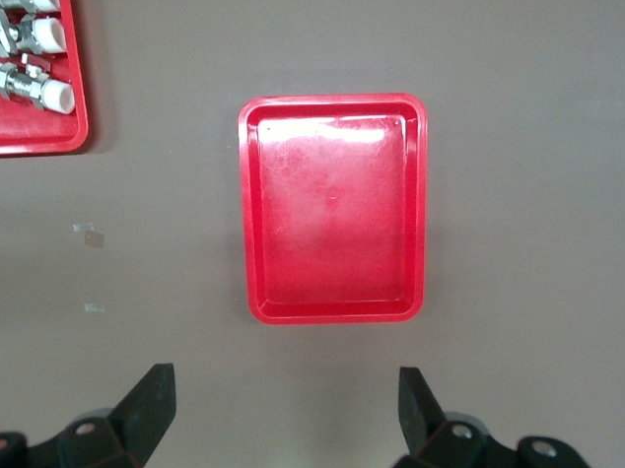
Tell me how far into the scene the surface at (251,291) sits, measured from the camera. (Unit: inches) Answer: approx. 22.6 in
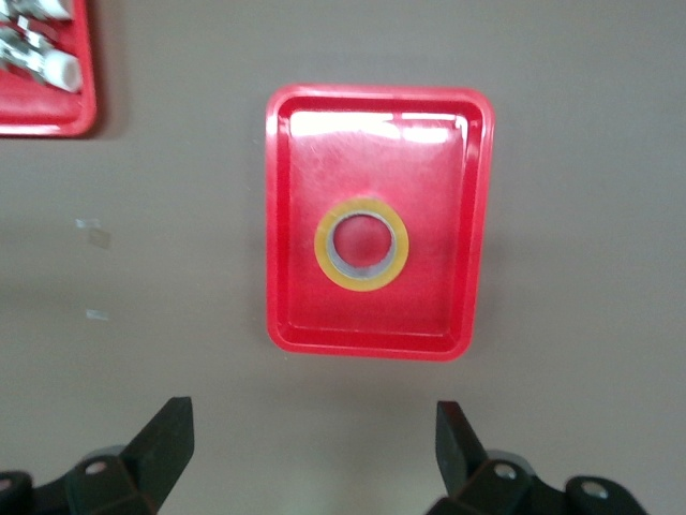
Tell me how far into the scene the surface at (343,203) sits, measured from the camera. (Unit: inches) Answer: approx. 20.9 in
